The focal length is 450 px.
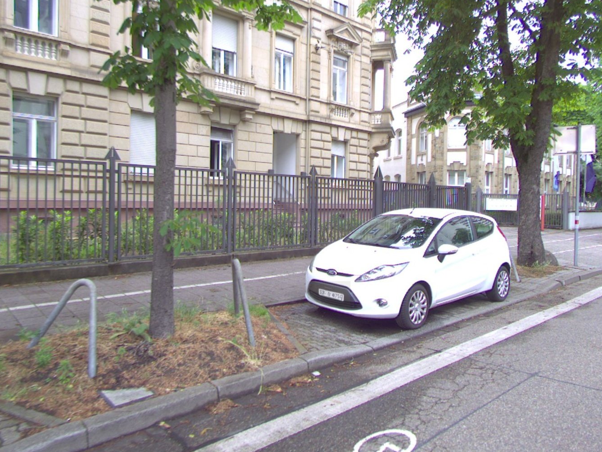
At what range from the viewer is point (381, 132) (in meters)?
21.8

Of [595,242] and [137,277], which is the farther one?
[595,242]

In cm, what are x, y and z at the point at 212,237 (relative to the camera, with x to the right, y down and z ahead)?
(-190, 23, 955)

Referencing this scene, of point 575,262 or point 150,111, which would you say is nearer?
point 575,262

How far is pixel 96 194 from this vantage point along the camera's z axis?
25.2 ft

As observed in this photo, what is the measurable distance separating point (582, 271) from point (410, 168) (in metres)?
24.7

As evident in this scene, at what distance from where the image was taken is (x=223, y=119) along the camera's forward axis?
16222 millimetres

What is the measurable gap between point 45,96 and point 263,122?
7779 millimetres

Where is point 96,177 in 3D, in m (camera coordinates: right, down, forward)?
(-3.59, -0.82, 7.68)

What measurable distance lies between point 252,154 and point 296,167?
260 cm

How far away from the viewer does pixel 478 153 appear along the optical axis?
29.8 meters

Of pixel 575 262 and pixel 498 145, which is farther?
pixel 575 262

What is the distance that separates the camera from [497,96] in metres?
11.1

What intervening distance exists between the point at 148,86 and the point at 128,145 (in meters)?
10.6

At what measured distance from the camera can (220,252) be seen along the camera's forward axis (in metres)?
9.67

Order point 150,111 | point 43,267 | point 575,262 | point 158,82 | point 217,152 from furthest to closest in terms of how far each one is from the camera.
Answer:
point 217,152 > point 150,111 > point 575,262 > point 43,267 > point 158,82

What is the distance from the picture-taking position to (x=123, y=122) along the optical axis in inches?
540

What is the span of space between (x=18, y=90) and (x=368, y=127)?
48.1 ft

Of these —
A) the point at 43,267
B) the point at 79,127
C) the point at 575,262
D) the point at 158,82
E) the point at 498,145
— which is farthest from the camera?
the point at 79,127

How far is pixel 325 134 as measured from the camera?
19.7 m

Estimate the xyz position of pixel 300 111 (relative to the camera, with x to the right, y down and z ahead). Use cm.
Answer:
(-5, -466, 1874)

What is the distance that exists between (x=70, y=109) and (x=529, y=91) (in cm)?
1195

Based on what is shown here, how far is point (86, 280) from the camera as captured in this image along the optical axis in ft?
23.8
